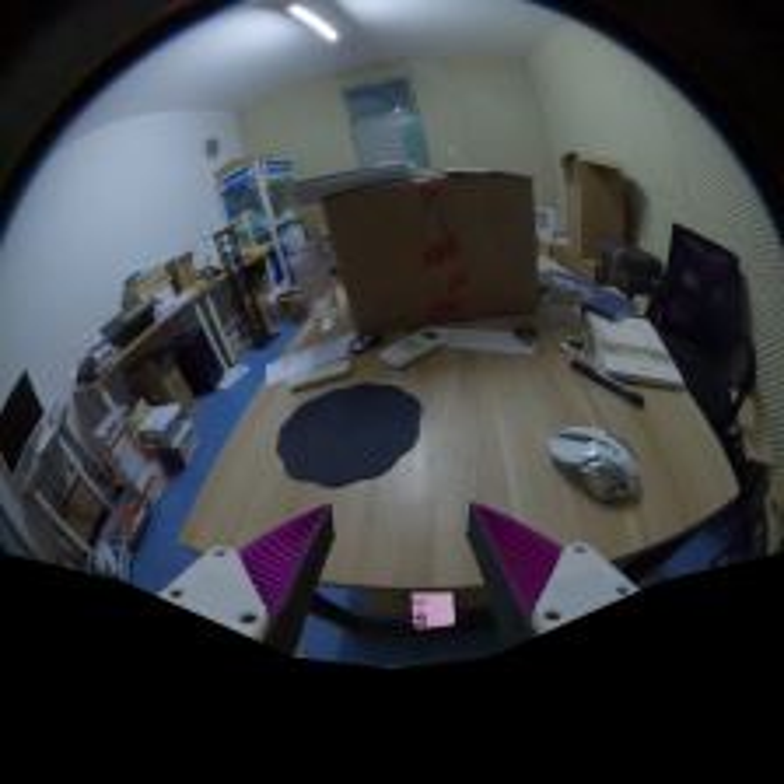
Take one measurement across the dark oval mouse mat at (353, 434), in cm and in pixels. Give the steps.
True size: about 21.0 cm
Edge pixels: (278, 453), (417, 418)
Apparent size = sqrt((417 - 278)^2 + (453 - 418)^2) = 143 px
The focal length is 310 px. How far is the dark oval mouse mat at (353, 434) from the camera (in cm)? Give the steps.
Depth = focal length * true size / apparent size = 310 * 21.0 / 143 = 45.5 cm
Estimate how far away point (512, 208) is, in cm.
48.4
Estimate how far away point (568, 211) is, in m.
1.810
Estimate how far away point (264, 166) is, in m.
2.506
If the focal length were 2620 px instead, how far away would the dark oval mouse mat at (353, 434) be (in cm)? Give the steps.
Depth = focal length * true size / apparent size = 2620 * 21.0 / 143 = 384.8 cm
